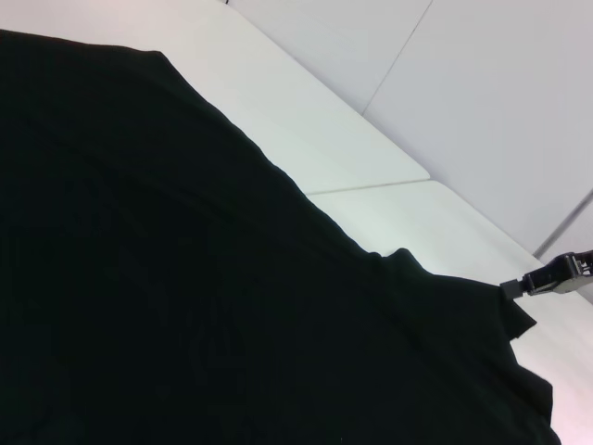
Measure how much further back pixel [340, 84] is relative to pixel [90, 206].
Answer:
Around 590 mm
Taking depth into account, what's the distance between pixel [338, 157] and pixel [364, 108]?
Answer:
Around 248 mm
What's the distance from my viewpoint to pixel [364, 108]?
Answer:
Around 1009 mm
How far away from the viewer does pixel [377, 378] sit?
Answer:
Around 440 mm
What is the depth value of pixel [338, 157]?
Answer:
Around 797 mm
Tell me how far into the scene pixel [484, 250] sits, measured from the camera.
Answer:
Around 782 mm
What is the distance between the camera and pixel [575, 49]?
Answer:
Around 784 mm
What distance separates pixel [484, 250] from pixel [575, 49]?
Answer:
Around 304 mm
